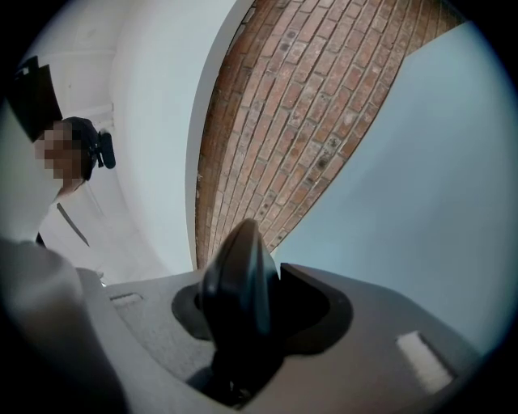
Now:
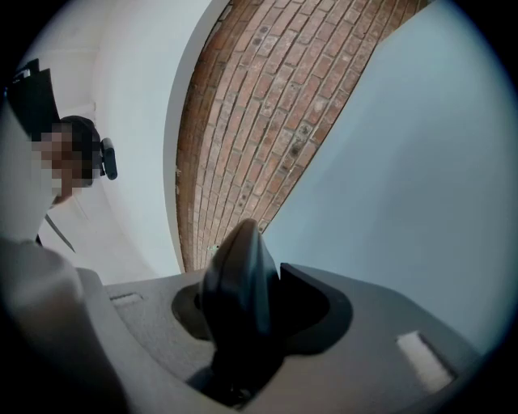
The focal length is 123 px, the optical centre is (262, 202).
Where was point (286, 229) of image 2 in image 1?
[311, 243]
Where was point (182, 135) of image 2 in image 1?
[205, 141]
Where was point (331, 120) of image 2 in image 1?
[360, 135]
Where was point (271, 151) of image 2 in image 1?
[297, 162]
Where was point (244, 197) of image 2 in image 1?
[266, 206]
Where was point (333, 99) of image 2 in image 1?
[362, 112]
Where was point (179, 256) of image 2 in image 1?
[193, 257]
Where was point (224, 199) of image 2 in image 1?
[245, 206]
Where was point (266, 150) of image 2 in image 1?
[293, 161]
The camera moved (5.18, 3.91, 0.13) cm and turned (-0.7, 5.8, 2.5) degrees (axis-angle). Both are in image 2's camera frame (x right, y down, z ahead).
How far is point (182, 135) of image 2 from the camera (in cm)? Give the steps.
Same point in image 1: (205, 141)
Lens distortion: too large to triangulate
Depth by eye ≈ 53.7 cm
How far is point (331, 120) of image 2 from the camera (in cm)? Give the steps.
Same point in image 1: (360, 135)
Lens distortion: too large to triangulate
Depth by eye ≈ 37.5 cm
